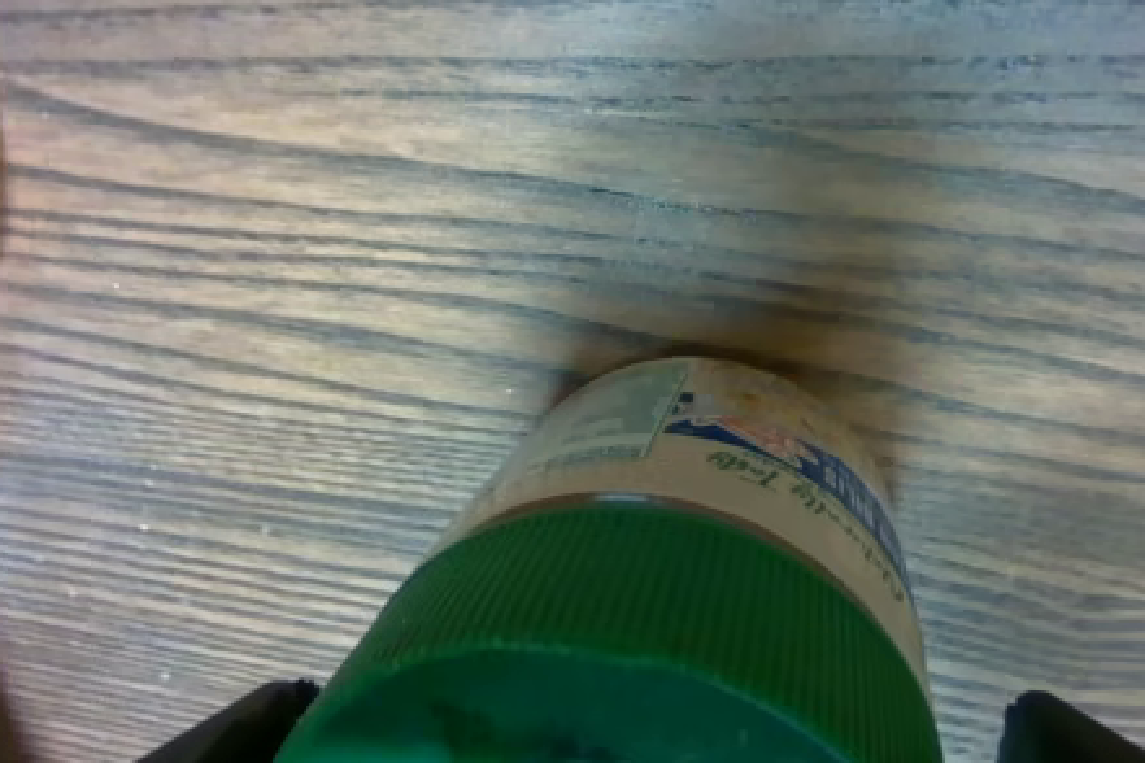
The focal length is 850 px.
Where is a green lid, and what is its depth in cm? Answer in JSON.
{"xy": [616, 714], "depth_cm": 6.8}
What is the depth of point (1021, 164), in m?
0.125
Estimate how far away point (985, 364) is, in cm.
13.5
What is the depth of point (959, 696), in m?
0.156
